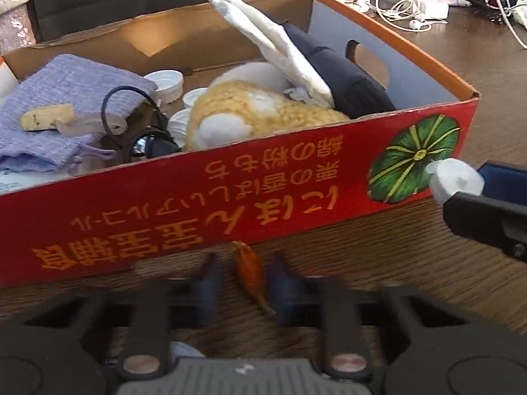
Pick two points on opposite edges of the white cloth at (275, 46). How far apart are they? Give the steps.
Actual size ≈ 1.6 cm
Edges: (264, 57), (287, 35)
Apparent size = √((287 - 264)² + (57 - 35)²) = 32 px
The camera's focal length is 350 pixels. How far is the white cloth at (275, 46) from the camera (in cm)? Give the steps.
Distance from the camera = focal length × actual size / apparent size = 350 × 1.6 / 32 = 17.5 cm
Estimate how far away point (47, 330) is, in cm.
6.3
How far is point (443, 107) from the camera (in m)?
0.15
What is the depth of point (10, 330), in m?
0.06
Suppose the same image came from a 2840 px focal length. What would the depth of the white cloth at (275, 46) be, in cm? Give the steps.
Distance from the camera = focal length × actual size / apparent size = 2840 × 1.6 / 32 = 142.0 cm
